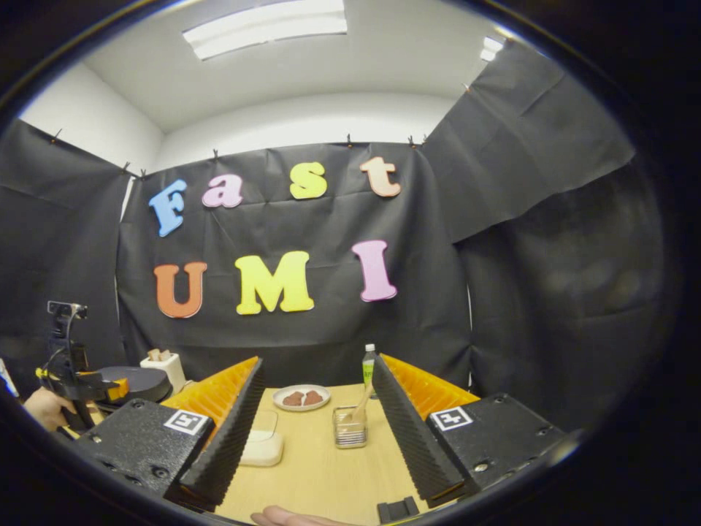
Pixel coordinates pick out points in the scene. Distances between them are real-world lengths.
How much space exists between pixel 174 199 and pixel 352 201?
103.5cm

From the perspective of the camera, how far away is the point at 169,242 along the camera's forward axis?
0.989 m

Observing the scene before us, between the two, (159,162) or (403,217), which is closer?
(403,217)

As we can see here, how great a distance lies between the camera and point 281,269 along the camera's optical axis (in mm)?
1068

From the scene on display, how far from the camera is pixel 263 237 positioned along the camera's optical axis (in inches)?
42.99

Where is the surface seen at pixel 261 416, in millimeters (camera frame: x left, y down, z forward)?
(249, 540, 535)

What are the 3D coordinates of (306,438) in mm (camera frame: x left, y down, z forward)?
(87, 506, 426)

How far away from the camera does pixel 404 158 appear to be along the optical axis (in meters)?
1.268

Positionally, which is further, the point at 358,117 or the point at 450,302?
the point at 358,117

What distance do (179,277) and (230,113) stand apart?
1973 millimetres

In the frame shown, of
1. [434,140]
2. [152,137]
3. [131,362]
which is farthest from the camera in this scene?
[152,137]

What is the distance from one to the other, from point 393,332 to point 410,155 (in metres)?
1.133

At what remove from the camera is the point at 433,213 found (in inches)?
45.52

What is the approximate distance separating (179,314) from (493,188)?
158.3 centimetres

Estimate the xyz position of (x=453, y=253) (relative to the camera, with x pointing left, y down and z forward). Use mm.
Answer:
(-524, -58, 1109)

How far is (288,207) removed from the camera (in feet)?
3.763

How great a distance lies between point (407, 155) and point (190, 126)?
2.166 metres

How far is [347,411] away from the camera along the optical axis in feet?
1.483

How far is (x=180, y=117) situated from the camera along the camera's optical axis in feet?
4.850

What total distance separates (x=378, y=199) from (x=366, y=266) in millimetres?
419

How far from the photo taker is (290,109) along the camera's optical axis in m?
1.702

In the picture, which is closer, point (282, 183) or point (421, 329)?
point (421, 329)

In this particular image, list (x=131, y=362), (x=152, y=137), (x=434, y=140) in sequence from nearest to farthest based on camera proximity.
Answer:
(x=131, y=362) → (x=434, y=140) → (x=152, y=137)
